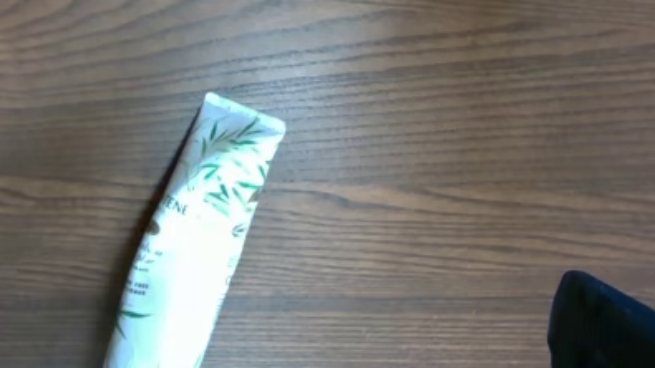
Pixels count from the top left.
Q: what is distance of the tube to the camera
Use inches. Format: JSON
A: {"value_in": 11}
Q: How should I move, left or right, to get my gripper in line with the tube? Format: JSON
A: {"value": "left"}
